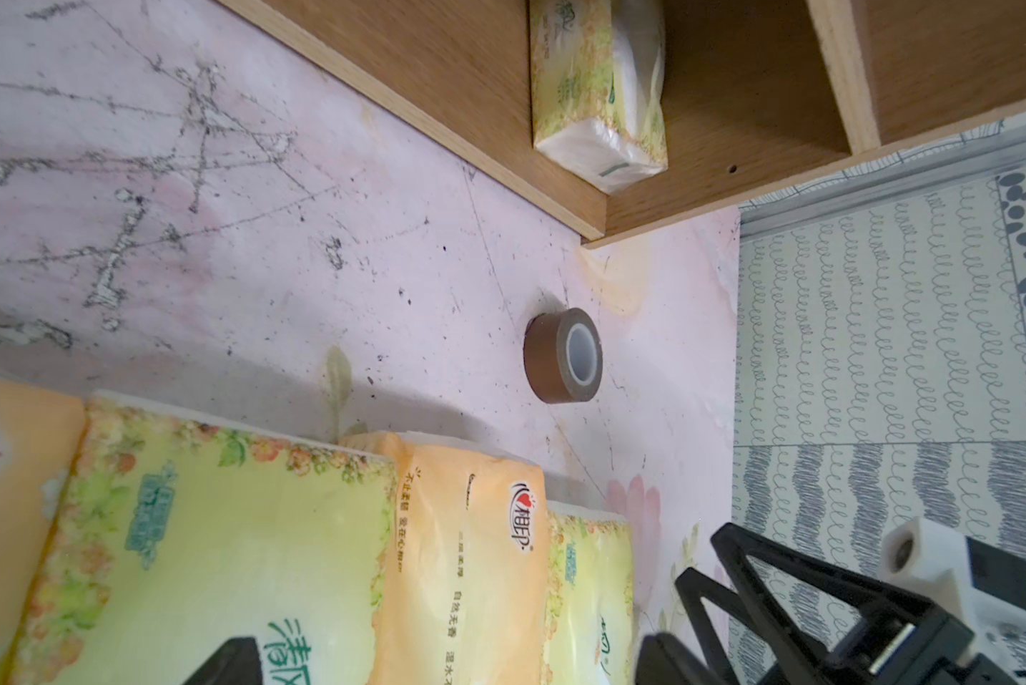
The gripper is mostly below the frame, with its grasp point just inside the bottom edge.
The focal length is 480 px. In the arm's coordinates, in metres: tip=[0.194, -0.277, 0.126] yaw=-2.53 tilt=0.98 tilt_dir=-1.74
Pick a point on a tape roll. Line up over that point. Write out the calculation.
Tape roll: at (560, 337)
Going straight down, the gripper lands at: (298, 607)
Gap right in the image ≈ 0.180 m
Gap up in the image ≈ 0.112 m
Image right, in the arm's axes = (cos(yaw), sin(yaw)) = (cos(-2.53), sin(-2.53)) = (-0.819, -0.574)
Image up, in the arm's axes = (-sin(yaw), cos(yaw)) = (0.574, -0.819)
Move = gap right × image right + gap up × image up = 0.180 × (-0.819, -0.574) + 0.112 × (0.574, -0.819) = (-0.083, -0.195) m
Goal = tip + move = (0.194, -0.277) + (-0.083, -0.195) = (0.111, -0.472) m
Distance to move = √((-0.083)² + (-0.195)²) = 0.212 m
Already lined up (within 0.02 m)? 0.212 ≥ 0.02, so no
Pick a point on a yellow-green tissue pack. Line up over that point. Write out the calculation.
Yellow-green tissue pack: at (594, 12)
Going straight down, the gripper lands at: (298, 607)
Gap right in the image ≈ 0.152 m
Gap up in the image ≈ 0.272 m
Image right, in the arm's axes = (cos(yaw), sin(yaw)) = (cos(-2.53), sin(-2.53)) = (-0.819, -0.574)
Image up, in the arm's axes = (-sin(yaw), cos(yaw)) = (0.574, -0.819)
Move = gap right × image right + gap up × image up = 0.152 × (-0.819, -0.574) + 0.272 × (0.574, -0.819) = (0.032, -0.310) m
Goal = tip + move = (0.194, -0.277) + (0.032, -0.310) = (0.226, -0.587) m
Distance to move = √(0.032² + (-0.310)²) = 0.312 m
Already lined up (within 0.02 m)? 0.312 ≥ 0.02, so no
